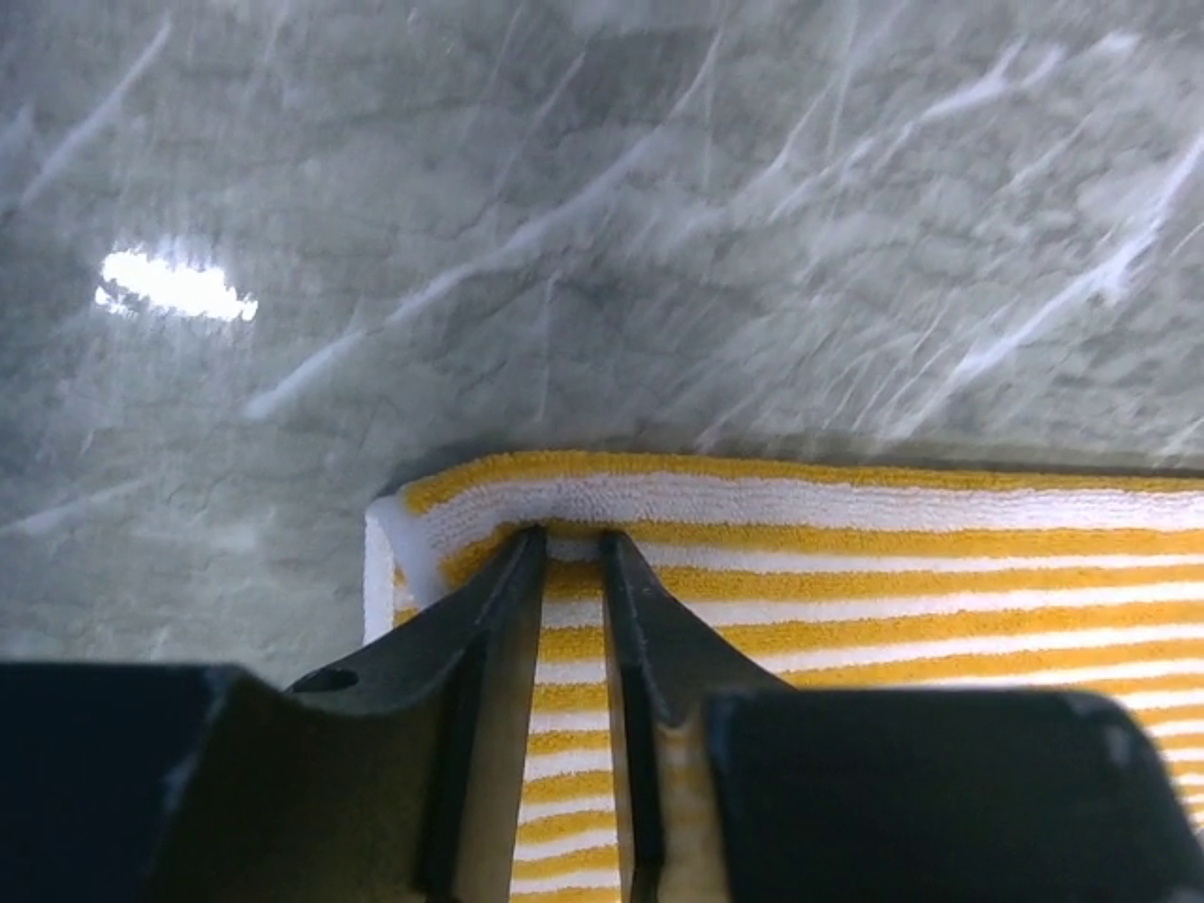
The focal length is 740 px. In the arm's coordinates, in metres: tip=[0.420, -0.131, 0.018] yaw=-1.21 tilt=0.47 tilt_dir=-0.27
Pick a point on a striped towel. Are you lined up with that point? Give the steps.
Striped towel: pixel (847, 574)
Going straight down, the gripper lands at: (570, 543)
Error right in the picture ≈ 0.065 m
Error up in the picture ≈ -0.019 m
Picture right, in the arm's axes = (cos(yaw), sin(yaw)) = (cos(-1.21), sin(-1.21)) = (0.353, -0.936)
Picture up, in the arm's axes = (-sin(yaw), cos(yaw)) = (0.936, 0.353)
Move = error right × picture right + error up × picture up = 0.065 × (0.353, -0.936) + (-0.019) × (0.936, 0.353) = (0.005, -0.068) m
New position = tip + move = (0.420, -0.131) + (0.005, -0.068) = (0.425, -0.199) m
Distance to move = √(0.005² + (-0.068)²) = 0.068 m
Lined up (within 0.02 m)? 0.068 ≥ 0.02, so no
